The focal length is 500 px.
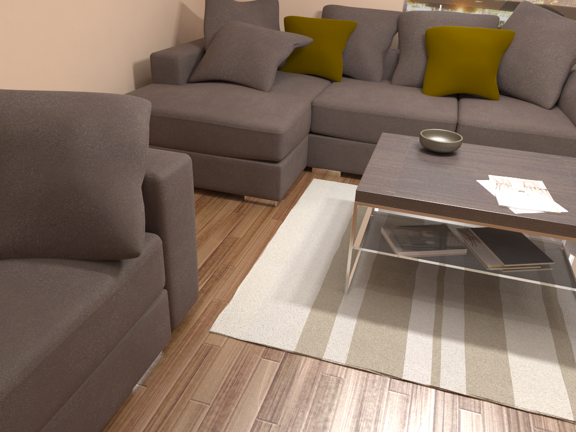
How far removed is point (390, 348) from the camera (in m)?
2.09

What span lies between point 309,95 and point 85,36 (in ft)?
5.13

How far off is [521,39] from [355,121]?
4.52 ft

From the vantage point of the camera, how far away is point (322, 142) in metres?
3.60

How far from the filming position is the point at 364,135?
3477mm

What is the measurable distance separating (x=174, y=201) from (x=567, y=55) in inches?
117

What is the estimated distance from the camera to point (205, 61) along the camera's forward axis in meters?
3.70

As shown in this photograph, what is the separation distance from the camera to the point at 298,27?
4.09 meters

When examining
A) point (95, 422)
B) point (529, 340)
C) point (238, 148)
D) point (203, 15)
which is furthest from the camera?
point (203, 15)

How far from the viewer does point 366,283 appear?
250 centimetres

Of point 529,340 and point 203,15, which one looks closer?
point 529,340

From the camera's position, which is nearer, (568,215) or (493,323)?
(568,215)

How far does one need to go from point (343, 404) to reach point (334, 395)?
0.17 ft

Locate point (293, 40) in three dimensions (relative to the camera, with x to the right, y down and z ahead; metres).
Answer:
(0.04, -1.30, 3.70)

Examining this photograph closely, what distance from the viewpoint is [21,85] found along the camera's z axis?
2886 millimetres

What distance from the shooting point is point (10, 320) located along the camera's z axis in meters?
1.32

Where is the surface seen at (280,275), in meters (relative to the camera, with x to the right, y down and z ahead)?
(-0.04, 0.30, 2.53)

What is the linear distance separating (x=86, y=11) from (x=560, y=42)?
3.20 metres

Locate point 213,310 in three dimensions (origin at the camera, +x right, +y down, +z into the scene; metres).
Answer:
(-0.34, 0.43, 2.27)

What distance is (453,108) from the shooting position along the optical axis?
3442 mm

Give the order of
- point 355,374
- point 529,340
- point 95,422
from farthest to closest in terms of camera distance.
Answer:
point 529,340 > point 355,374 > point 95,422

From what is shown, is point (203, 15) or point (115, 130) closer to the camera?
point (115, 130)

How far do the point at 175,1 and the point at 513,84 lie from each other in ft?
9.37
